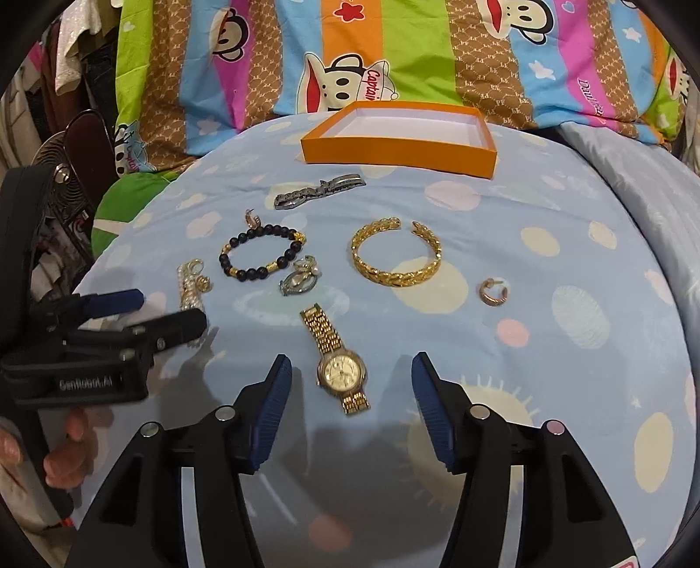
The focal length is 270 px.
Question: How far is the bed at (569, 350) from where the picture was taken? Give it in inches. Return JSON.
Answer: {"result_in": 4.5}

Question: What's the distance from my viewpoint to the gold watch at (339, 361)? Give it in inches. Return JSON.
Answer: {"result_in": 5.0}

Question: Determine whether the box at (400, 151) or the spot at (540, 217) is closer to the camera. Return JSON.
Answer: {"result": "spot at (540, 217)"}

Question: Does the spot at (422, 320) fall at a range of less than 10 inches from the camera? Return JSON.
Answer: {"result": true}

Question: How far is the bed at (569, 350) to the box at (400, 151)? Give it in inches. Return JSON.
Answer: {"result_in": 8.9}

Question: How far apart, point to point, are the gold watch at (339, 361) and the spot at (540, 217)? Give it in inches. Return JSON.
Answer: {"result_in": 8.0}

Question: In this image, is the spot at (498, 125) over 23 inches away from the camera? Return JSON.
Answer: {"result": false}

